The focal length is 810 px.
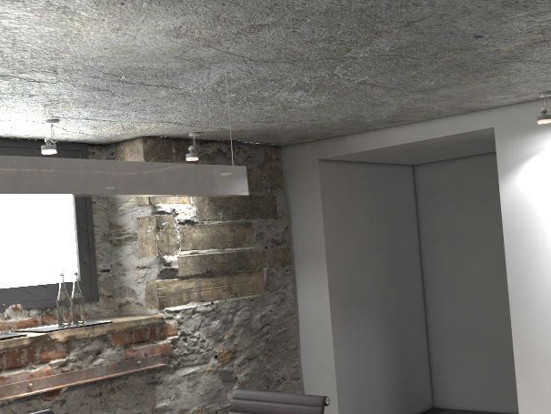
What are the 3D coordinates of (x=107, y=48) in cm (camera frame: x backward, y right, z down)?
(-280, -58, -55)

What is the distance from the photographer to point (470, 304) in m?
6.48

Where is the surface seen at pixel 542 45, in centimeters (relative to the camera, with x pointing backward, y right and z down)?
(-336, 108, -65)

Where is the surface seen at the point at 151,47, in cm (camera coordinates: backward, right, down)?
(-284, -44, -56)

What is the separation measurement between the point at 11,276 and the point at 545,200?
3071mm

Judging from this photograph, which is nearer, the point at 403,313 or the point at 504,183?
the point at 504,183

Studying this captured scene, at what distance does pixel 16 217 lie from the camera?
451 centimetres

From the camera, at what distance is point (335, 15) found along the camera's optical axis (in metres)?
2.64

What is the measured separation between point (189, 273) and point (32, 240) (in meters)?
0.98

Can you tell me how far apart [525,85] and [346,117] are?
104 centimetres

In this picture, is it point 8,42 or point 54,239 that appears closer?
point 8,42

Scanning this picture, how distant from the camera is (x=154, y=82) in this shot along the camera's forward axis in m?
3.39

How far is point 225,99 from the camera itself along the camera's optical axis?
393 centimetres

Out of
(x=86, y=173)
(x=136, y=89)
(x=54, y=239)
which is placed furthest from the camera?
(x=54, y=239)

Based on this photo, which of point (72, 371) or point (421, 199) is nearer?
point (72, 371)

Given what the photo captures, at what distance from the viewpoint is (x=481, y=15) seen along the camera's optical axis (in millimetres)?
2808

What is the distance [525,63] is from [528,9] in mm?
932

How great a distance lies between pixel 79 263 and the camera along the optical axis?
4784 mm

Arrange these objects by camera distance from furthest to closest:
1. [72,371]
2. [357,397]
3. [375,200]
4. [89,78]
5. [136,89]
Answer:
[375,200] > [357,397] > [72,371] > [136,89] > [89,78]

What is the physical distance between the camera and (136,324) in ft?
15.0

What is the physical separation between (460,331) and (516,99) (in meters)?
2.46

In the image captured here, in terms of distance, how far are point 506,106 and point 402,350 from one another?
7.62 ft

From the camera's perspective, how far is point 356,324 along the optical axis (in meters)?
5.90
